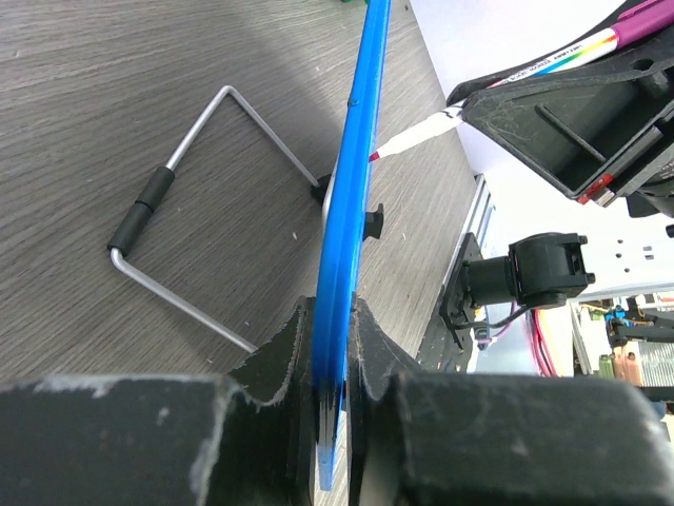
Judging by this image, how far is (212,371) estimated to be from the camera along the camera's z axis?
22.5 cm

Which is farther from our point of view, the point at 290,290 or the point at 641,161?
the point at 290,290

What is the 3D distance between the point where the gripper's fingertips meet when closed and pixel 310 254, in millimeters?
169

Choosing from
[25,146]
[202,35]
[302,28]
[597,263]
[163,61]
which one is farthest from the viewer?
[597,263]

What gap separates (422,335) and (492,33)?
51.4 centimetres

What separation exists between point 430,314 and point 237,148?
0.985ft

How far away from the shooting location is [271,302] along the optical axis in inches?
10.71

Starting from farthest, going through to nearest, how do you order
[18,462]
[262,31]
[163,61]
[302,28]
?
[302,28]
[262,31]
[163,61]
[18,462]

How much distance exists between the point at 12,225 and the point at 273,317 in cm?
14.8

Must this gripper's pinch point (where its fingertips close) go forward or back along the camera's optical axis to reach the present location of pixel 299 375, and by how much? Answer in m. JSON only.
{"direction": "back", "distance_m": 0.070}

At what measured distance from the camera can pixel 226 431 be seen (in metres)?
0.031

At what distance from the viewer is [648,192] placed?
25.6 cm

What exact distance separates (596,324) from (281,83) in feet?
5.018

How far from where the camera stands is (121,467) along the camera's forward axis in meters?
0.030

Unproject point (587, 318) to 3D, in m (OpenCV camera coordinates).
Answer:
(0.897, 0.229, 1.477)

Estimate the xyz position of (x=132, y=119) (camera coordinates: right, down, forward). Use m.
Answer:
(-0.108, -0.071, 0.215)

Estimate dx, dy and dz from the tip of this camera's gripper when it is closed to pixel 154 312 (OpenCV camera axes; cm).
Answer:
(-8.8, 1.0, 5.5)

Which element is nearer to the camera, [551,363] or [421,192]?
[421,192]

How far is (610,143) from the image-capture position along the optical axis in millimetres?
209

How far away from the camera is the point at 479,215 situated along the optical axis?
72.7 cm

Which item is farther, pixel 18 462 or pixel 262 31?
pixel 262 31

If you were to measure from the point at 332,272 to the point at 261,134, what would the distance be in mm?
234

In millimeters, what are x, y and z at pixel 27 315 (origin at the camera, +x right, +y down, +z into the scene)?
(-122, 24, 161)

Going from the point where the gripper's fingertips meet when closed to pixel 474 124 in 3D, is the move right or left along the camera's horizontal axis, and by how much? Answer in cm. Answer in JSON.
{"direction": "right", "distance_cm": 7.0}

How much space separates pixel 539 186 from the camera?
764 mm

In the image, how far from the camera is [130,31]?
0.736ft
